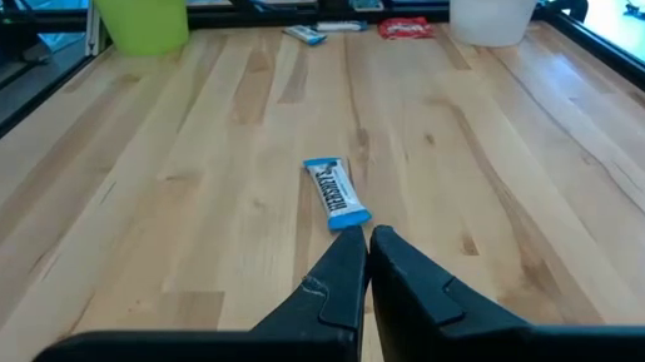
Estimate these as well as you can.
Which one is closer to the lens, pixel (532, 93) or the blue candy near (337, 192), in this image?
the blue candy near (337, 192)
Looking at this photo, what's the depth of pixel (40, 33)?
about 0.698 meters
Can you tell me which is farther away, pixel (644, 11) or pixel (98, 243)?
pixel (644, 11)
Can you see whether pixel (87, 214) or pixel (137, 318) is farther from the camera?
pixel (87, 214)
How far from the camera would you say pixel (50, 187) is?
about 0.373 meters
